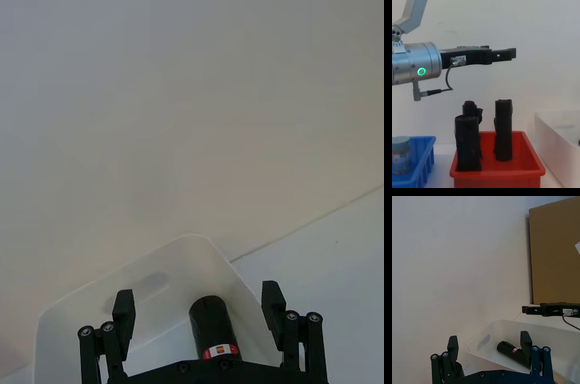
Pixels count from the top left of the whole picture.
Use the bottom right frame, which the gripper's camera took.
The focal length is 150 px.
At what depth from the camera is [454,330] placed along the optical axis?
479 mm

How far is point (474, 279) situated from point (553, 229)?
0.482 m

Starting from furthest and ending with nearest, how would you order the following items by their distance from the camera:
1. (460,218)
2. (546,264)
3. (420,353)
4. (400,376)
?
1. (546,264)
2. (460,218)
3. (420,353)
4. (400,376)

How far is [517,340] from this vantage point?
562 millimetres

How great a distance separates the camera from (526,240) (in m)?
0.816

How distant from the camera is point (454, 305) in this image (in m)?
0.470

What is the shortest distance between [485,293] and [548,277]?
0.414 metres

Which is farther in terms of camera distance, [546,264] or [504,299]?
[546,264]

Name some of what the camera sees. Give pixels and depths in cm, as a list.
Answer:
- white box (544,339): 50.5 cm

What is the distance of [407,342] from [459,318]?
16.7 cm

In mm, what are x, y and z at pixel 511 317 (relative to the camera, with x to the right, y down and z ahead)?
(125, 136, 768)

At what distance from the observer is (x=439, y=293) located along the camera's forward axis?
1.393 feet

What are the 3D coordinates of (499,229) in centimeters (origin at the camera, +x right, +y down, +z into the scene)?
(5.4, -24.2, 61.7)

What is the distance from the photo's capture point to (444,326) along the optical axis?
0.446 metres

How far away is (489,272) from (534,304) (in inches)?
18.17

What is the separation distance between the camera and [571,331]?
0.454m

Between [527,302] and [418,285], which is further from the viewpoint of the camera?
[527,302]

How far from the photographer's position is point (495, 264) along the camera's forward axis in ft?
2.044
